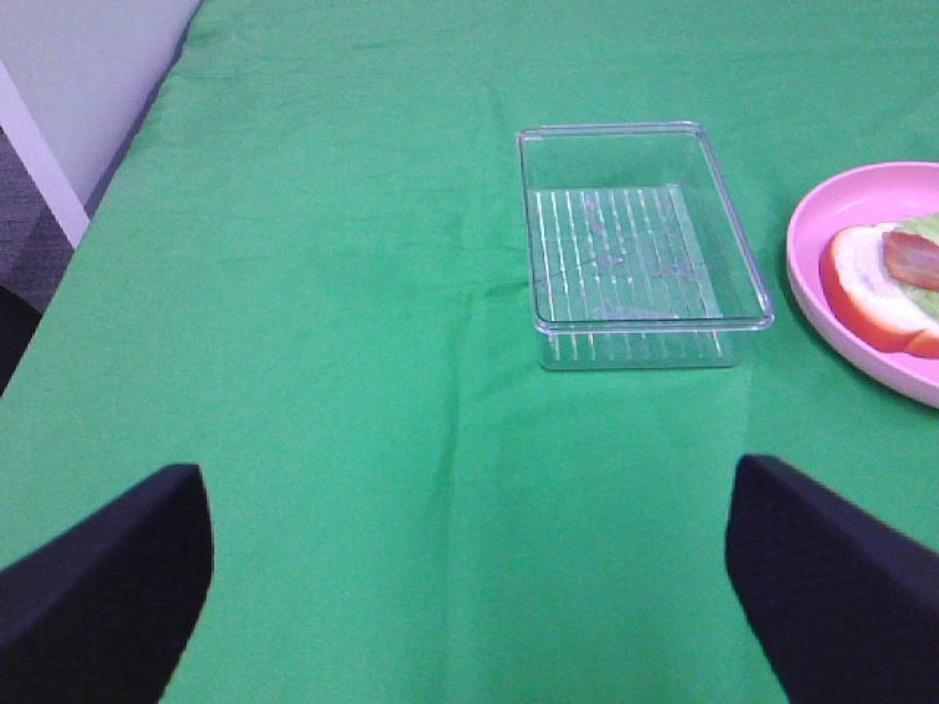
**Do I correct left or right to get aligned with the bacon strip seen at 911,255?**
My answer: right.

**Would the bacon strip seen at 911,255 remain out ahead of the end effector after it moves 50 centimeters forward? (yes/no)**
no

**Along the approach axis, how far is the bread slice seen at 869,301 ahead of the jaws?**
0.314 meters forward.

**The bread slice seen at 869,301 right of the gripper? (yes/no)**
yes

